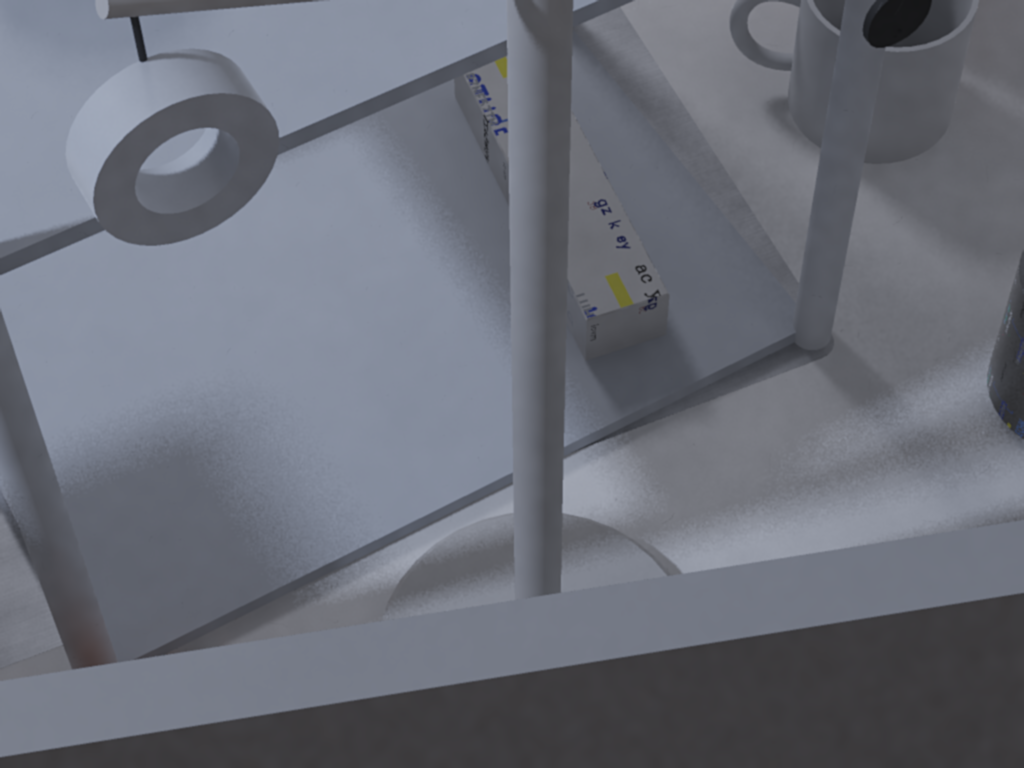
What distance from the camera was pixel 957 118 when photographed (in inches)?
48.31

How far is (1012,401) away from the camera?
108.9cm

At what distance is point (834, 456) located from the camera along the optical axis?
3.615 feet

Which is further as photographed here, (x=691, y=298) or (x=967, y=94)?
(x=967, y=94)

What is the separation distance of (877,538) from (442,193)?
300mm

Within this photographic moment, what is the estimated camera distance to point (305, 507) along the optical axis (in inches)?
42.40

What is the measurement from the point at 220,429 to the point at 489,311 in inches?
5.97

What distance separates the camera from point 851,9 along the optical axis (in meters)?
0.941

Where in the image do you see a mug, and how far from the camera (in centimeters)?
(904, 81), 115.5 centimeters

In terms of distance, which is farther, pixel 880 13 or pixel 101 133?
pixel 880 13

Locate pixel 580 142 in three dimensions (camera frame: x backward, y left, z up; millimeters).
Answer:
(-1161, -36, 126)

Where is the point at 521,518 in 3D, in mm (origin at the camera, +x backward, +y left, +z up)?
(-919, -4, -56)

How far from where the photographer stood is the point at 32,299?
115.0cm

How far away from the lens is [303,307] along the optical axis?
1145 mm

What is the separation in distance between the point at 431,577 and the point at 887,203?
0.338 metres

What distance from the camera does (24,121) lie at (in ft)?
2.674

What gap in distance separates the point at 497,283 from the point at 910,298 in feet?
0.707

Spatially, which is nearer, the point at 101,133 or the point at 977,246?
the point at 101,133
